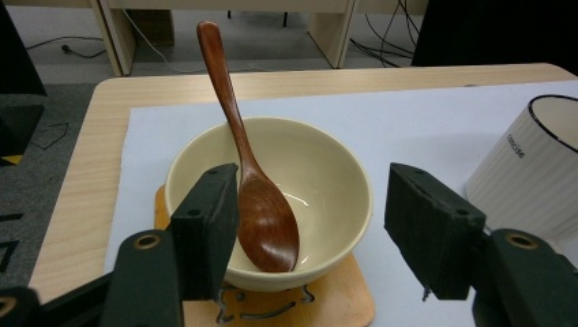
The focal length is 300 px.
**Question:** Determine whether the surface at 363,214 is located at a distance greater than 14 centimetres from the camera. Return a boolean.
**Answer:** true

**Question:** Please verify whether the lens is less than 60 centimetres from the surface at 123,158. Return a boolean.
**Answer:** true

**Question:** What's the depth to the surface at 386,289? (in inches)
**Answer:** about 8 inches

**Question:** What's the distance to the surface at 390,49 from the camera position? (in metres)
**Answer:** about 2.07 metres

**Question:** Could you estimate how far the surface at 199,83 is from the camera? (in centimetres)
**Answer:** about 40 centimetres

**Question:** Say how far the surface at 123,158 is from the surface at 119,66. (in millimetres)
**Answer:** about 1502 millimetres

